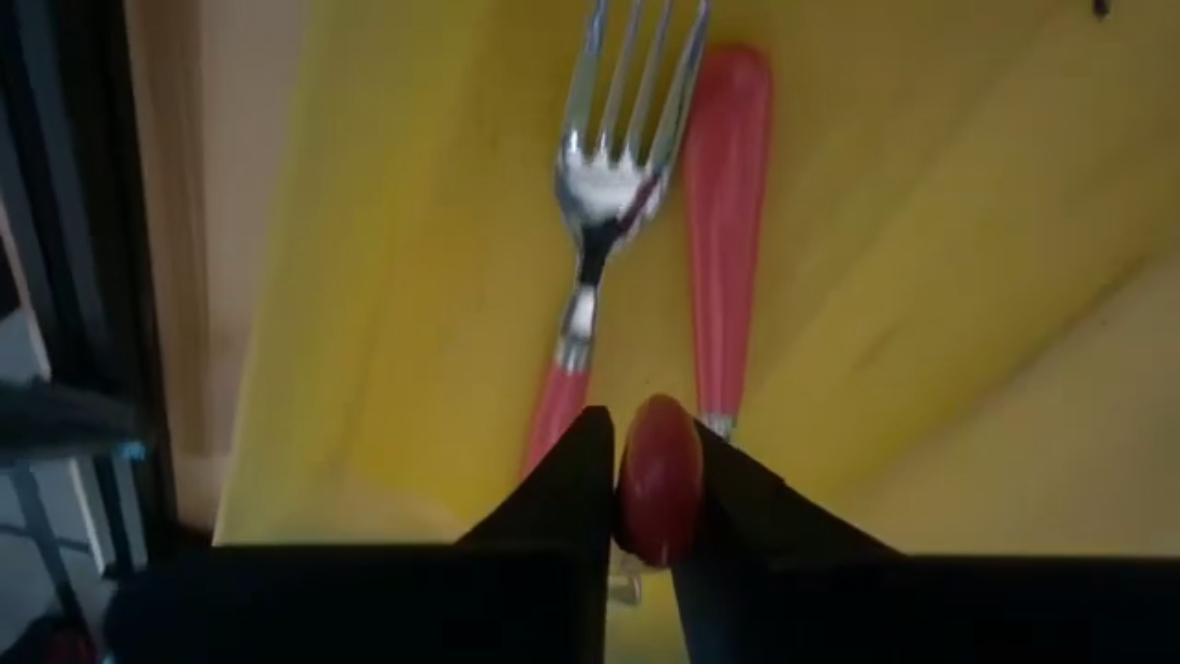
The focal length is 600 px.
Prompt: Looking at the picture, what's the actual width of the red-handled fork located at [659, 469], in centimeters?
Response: 1.1

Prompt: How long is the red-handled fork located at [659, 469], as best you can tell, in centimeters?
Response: 2.4

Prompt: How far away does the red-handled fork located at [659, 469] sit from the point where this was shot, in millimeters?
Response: 76

